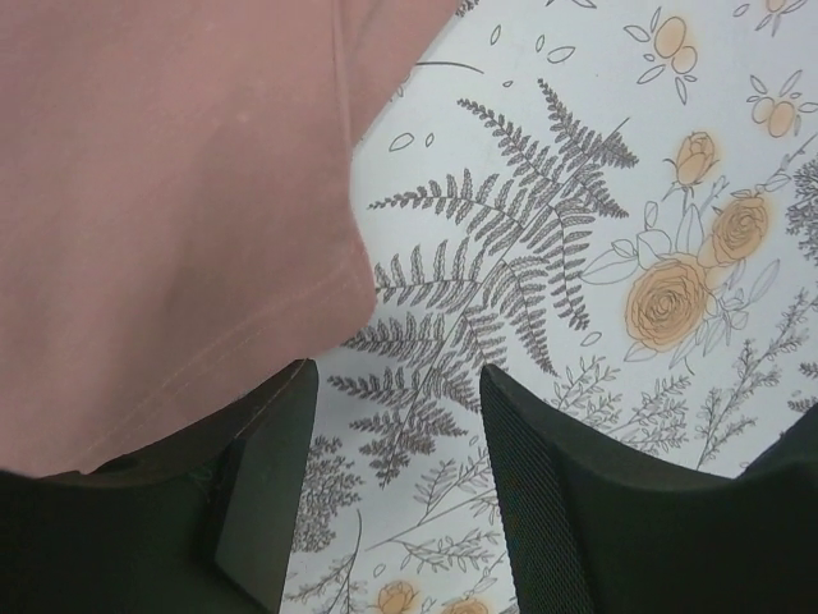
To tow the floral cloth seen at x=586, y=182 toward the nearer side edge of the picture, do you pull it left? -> no
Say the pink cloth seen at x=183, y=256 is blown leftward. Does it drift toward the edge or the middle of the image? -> the edge
